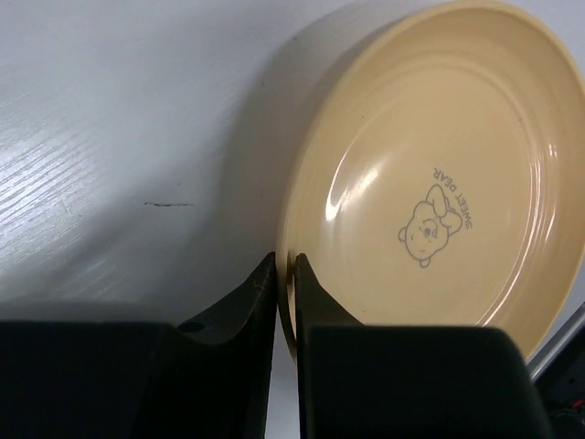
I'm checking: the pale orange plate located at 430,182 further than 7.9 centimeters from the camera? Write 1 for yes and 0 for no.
1
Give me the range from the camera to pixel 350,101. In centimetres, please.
Approximately 15.1 centimeters
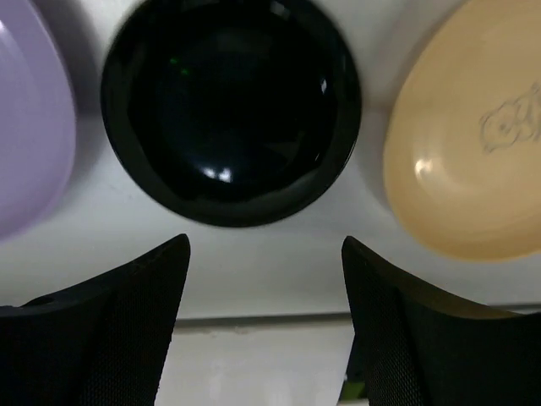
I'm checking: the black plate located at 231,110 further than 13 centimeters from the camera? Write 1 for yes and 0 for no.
1
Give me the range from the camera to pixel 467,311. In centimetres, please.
Approximately 6.8 centimeters
